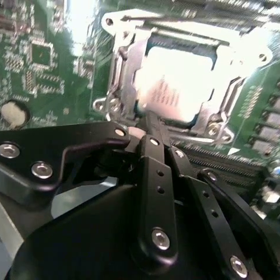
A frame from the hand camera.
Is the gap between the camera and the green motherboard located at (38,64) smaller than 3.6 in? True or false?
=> false
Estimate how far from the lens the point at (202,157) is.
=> 7.0 in
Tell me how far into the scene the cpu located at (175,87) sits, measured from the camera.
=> 5.8 in
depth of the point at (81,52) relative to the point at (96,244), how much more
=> 3.7 in
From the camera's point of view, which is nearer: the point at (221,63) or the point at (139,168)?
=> the point at (139,168)
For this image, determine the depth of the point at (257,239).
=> 3.6 in
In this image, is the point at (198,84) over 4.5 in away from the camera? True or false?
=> true
